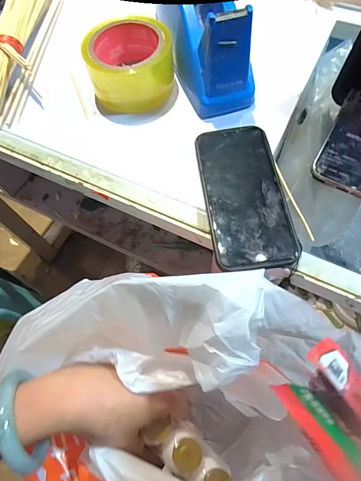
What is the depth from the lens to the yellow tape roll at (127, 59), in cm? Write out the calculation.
Edge pixels: (128, 16), (127, 114)
True span across the line of sight ≈ 11.8 cm
Span in pixels = sqrt((128 - 127)^2 + (114 - 16)^2) = 98 px
Focal length ≈ 320 px
Distance = focal length * true span / span in pixels = 320 * 11.8 / 98 = 38.5 cm
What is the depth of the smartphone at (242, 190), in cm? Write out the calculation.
Edge pixels: (234, 127), (261, 269)
True span across the line of sight ≈ 14.3 cm
Span in pixels = sqrt((261 - 234)^2 + (269 - 127)^2) = 145 px
Distance = focal length * true span / span in pixels = 320 * 14.3 / 145 = 31.6 cm
